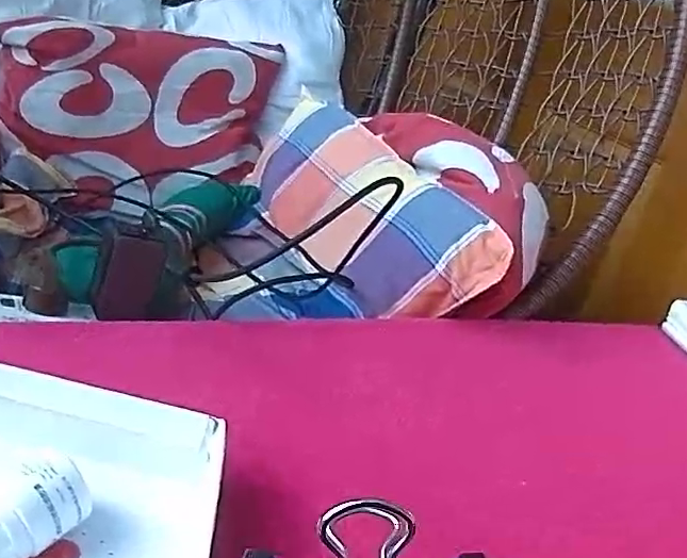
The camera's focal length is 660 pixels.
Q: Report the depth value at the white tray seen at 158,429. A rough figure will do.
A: 30 cm
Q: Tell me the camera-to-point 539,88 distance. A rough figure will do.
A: 77 cm
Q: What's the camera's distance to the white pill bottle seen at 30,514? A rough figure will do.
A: 22 cm
